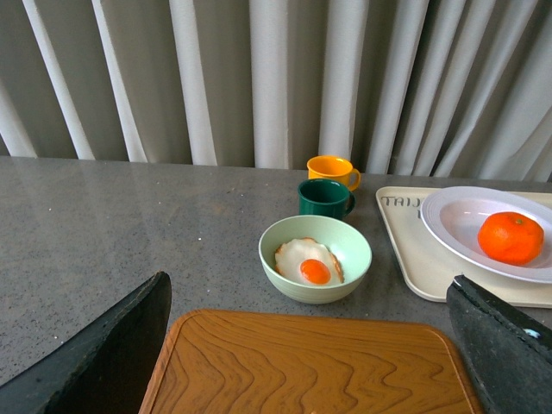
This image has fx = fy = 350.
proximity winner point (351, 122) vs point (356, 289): Point (356, 289).
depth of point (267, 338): 345mm.
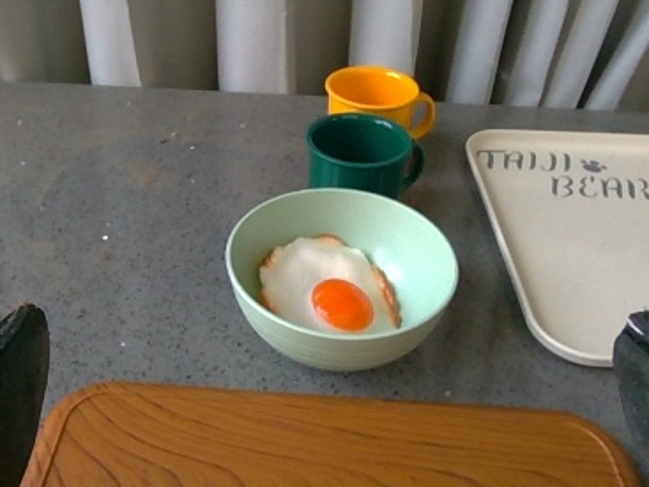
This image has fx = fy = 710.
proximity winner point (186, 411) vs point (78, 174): Point (186, 411).
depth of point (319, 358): 373mm.
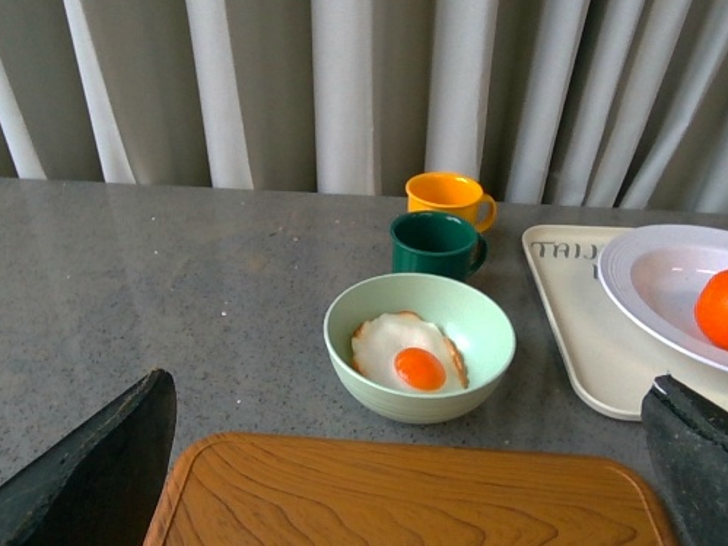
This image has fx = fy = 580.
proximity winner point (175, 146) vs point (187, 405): Point (187, 405).
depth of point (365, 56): 593mm.
